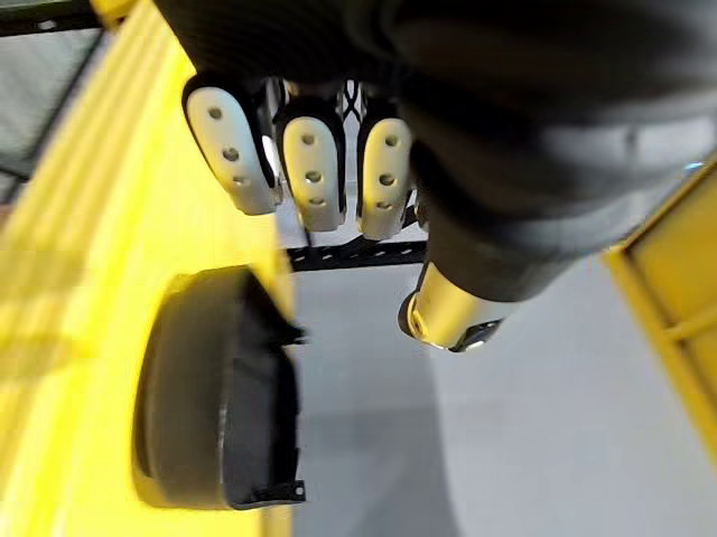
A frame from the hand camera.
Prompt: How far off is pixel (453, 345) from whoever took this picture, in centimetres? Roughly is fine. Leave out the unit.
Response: 11

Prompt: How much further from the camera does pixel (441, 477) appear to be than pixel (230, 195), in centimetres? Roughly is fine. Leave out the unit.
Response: 48

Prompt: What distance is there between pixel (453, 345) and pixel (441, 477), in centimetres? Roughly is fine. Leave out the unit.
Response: 60

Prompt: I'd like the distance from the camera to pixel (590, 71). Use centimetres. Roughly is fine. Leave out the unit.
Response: 4

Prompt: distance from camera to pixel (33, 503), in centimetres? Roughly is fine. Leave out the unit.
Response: 11

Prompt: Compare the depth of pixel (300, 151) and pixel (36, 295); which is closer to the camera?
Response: pixel (300, 151)

